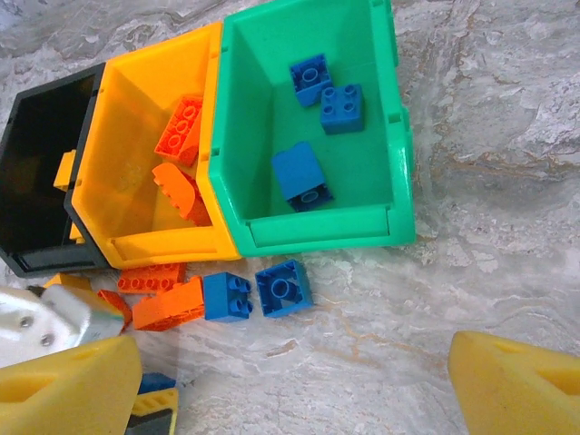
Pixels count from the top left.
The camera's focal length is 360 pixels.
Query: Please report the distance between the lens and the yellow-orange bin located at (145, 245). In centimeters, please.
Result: 27.6 cm
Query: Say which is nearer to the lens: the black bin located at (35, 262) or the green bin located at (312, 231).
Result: the green bin
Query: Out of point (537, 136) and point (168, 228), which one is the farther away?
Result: point (168, 228)
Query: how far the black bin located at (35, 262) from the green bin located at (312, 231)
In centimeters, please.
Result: 27.3 cm
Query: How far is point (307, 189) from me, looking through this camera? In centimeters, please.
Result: 24.7 cm
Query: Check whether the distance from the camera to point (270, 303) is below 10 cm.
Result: no
